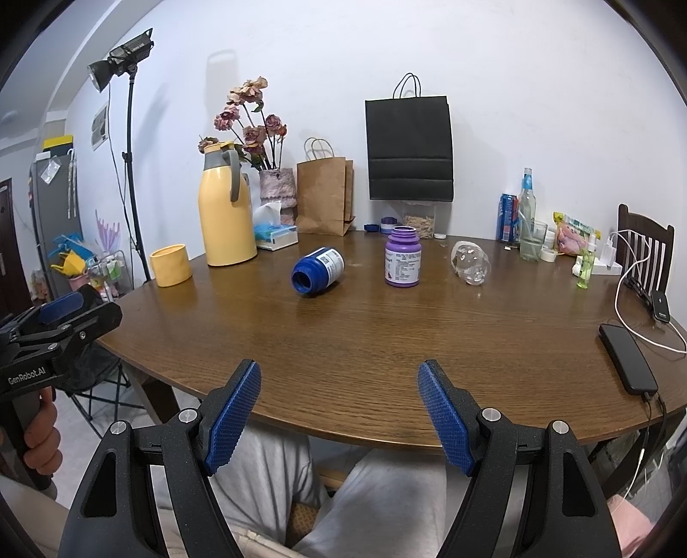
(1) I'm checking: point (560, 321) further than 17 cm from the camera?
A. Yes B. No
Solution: A
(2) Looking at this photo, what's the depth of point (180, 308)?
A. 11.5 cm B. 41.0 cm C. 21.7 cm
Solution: B
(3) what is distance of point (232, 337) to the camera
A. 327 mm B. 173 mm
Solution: A
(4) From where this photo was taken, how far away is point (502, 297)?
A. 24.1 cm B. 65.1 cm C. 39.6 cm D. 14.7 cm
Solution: C
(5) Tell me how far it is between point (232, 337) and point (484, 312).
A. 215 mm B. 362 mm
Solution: B
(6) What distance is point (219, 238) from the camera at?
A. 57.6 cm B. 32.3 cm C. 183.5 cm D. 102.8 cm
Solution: A
